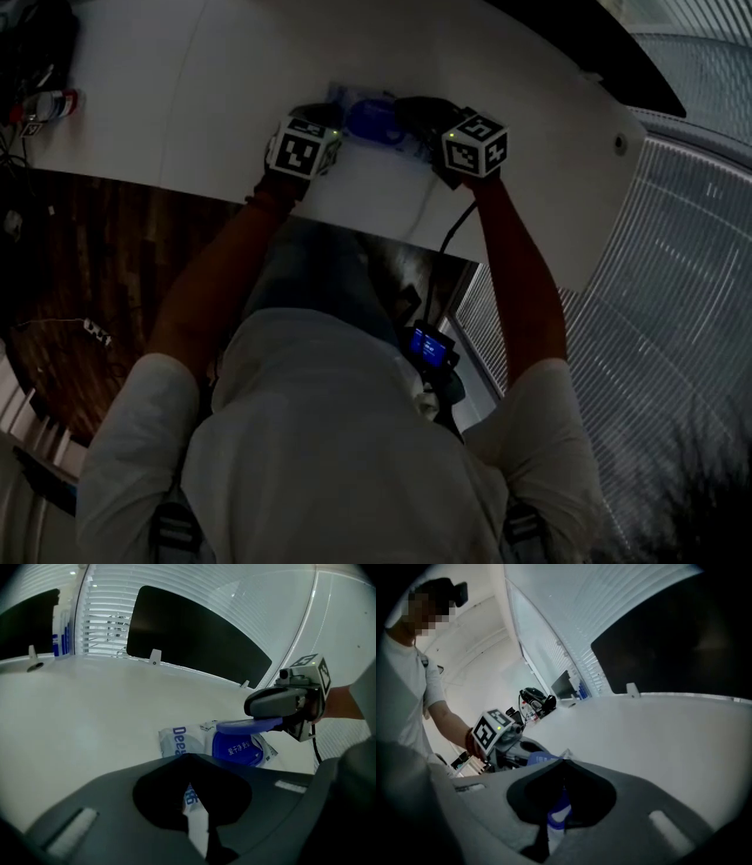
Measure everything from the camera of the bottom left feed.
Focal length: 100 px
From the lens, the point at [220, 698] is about 313 mm away.
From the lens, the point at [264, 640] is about 370 mm away.
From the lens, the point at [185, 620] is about 238 mm away.
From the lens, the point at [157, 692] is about 215 mm away.
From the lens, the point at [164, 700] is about 207 mm away.
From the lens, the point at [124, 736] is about 127 mm away.
